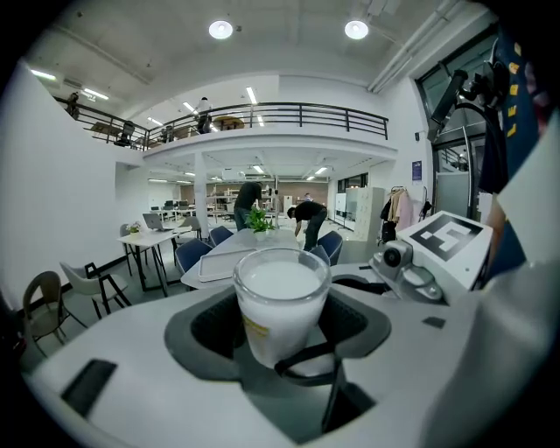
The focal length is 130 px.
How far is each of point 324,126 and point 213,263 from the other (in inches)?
156.15

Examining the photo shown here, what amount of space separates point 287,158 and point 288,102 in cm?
199.0

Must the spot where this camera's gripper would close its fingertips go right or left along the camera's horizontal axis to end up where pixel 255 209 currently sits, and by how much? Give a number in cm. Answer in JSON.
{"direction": "left", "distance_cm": 21.5}

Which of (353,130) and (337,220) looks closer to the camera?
(353,130)

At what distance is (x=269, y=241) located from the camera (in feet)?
3.920

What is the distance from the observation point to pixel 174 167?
456.0cm

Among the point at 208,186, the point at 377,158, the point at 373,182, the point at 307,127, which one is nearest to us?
the point at 307,127

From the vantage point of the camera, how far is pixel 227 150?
313.0 cm

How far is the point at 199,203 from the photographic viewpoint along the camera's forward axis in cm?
321.8

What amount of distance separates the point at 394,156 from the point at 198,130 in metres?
5.757

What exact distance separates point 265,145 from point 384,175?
373.0cm

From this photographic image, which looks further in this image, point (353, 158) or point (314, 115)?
point (353, 158)

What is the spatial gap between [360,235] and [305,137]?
3658 millimetres

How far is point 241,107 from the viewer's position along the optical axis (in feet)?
9.487

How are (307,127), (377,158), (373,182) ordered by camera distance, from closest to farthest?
(307,127), (377,158), (373,182)

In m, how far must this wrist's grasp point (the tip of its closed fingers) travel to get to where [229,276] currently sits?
0.635

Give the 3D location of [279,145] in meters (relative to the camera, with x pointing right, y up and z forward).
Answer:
(-0.007, 1.856, 2.965)

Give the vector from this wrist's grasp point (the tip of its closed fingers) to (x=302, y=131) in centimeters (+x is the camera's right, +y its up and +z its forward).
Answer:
(53.3, 222.3, 269.2)

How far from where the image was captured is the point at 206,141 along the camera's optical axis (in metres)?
2.909

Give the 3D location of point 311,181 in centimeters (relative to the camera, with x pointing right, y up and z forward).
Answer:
(157.5, 196.9, 624.0)

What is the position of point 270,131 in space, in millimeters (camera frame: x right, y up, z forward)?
(-217, 2163, 2813)

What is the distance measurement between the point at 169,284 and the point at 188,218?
1.269m

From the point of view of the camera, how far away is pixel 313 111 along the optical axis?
2.947 meters

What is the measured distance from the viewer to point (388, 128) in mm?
2816

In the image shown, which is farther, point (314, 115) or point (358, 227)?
point (358, 227)

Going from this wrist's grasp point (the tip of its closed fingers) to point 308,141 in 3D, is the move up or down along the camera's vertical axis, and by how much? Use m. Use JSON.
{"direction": "up", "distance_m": 2.030}

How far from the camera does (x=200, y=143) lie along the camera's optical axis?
2.957 meters
